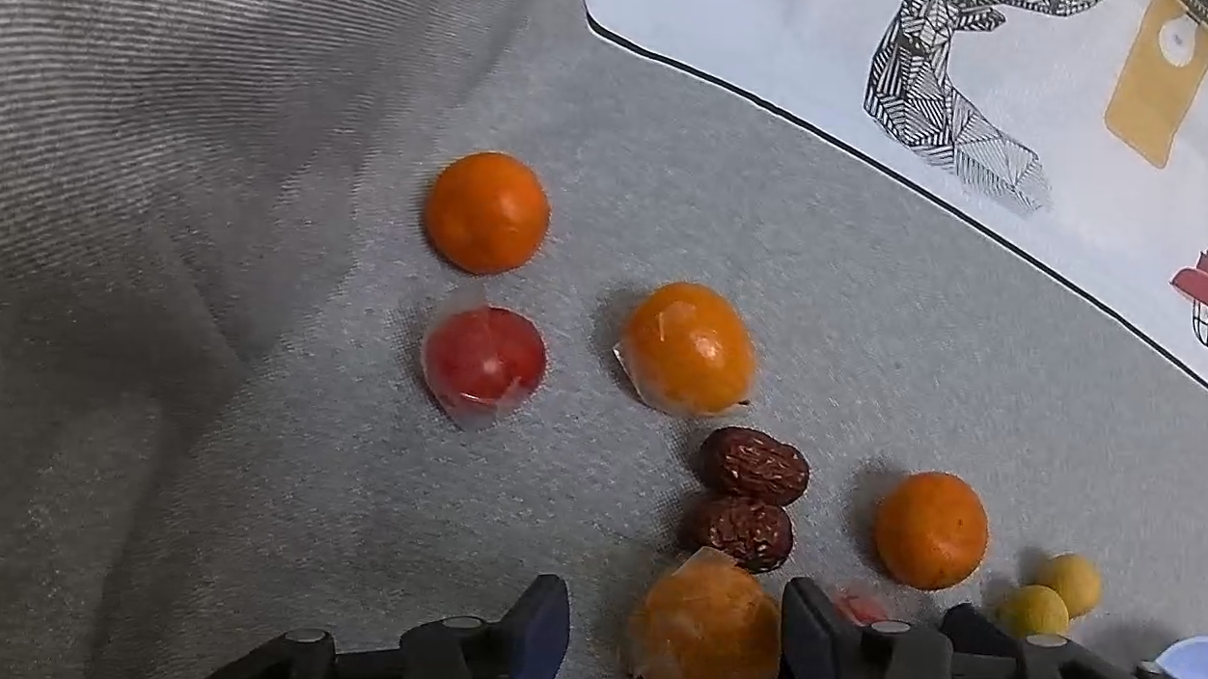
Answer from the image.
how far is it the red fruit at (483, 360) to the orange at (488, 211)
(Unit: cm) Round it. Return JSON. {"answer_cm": 5}
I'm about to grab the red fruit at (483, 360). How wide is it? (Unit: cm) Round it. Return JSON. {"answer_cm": 3}
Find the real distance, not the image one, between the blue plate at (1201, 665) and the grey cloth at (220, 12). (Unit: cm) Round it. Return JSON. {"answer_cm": 40}
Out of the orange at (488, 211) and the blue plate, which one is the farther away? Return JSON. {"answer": "blue plate"}
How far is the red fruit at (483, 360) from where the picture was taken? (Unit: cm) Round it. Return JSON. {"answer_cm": 19}
